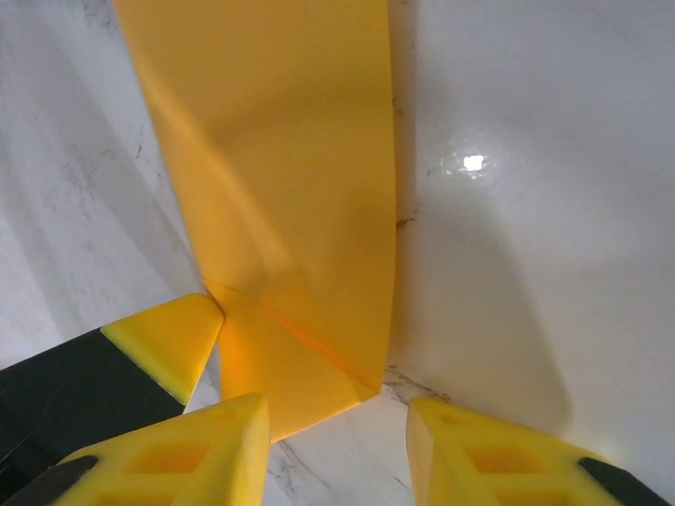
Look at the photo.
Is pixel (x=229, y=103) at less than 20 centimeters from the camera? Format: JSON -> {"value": true}
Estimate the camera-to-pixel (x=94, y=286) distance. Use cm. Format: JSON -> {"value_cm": 35}
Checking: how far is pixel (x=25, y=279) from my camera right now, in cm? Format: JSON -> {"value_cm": 56}
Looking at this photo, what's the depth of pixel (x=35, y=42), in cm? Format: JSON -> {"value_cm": 23}
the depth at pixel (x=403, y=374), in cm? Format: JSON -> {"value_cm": 9}
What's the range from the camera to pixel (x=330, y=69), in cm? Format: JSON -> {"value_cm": 8}
